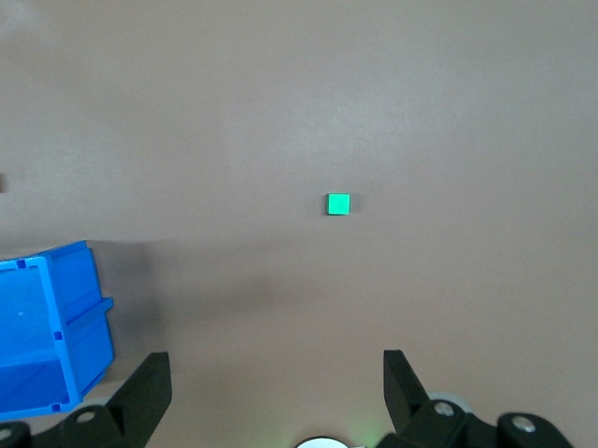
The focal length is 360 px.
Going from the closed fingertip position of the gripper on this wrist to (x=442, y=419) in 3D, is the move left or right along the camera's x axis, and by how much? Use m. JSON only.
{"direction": "right", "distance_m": 0.050}

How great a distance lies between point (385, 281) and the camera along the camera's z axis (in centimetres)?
68.2

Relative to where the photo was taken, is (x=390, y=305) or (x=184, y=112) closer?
(x=184, y=112)

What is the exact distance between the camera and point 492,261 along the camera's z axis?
677 millimetres

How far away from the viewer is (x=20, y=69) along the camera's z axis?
0.626m

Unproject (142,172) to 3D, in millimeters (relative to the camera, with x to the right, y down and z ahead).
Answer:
(-287, -97, 652)

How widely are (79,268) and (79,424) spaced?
614 millimetres

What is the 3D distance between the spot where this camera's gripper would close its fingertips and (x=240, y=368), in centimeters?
59.6

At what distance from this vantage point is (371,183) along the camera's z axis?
2.152 ft

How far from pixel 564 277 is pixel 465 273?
191mm

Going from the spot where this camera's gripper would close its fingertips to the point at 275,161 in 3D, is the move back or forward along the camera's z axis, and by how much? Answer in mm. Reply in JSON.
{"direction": "forward", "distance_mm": 486}

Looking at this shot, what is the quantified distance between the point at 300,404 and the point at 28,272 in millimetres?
576

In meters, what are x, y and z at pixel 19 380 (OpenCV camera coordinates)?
(-0.504, 0.277, 0.641)

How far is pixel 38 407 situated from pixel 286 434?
1.436 ft

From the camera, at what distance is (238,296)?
2.249 ft

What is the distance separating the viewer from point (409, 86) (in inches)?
24.85

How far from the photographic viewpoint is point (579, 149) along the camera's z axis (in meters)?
0.647

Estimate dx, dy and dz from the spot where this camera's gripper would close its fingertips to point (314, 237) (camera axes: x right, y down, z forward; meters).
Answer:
(0.035, -0.037, 0.506)

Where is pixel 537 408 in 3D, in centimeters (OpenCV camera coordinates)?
(47.6, 36.8, 72.1)

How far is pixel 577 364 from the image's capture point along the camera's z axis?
0.707 meters

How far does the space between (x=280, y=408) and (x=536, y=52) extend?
81.1cm

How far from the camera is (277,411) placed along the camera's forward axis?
720 millimetres

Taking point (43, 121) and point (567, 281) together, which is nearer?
point (43, 121)

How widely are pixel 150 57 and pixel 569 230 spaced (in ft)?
2.693

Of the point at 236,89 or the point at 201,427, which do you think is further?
the point at 201,427
